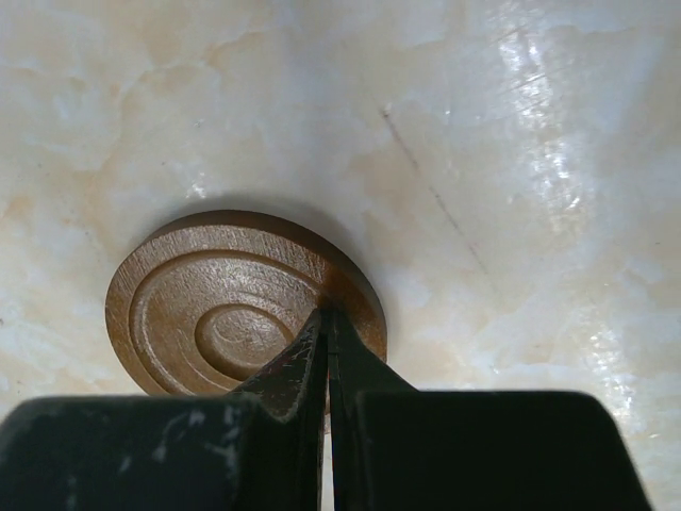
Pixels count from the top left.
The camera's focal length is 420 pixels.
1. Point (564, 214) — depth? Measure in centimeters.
About 12.8 centimeters
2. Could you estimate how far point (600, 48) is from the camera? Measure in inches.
About 4.1 inches
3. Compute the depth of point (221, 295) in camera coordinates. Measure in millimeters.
About 149 millimeters
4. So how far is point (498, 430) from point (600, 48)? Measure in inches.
About 4.4 inches
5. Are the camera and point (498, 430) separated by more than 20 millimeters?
Yes
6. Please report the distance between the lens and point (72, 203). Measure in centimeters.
About 14.7 centimeters
